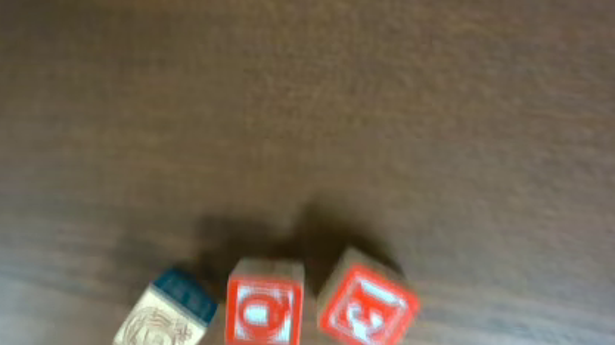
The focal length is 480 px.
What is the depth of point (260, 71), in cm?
20.8
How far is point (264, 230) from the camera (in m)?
0.217
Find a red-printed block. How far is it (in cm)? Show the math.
Pixel: (264, 288)
Opposite edges: (227, 302), (302, 309)
Apparent span = √((302 - 227)² + (309 - 302)²) = 75 px
Actual span ≈ 2.9 cm
Depth = focal length · actual span / apparent span = 480 · 2.9 / 75 = 18.6 cm
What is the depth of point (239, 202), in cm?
21.7
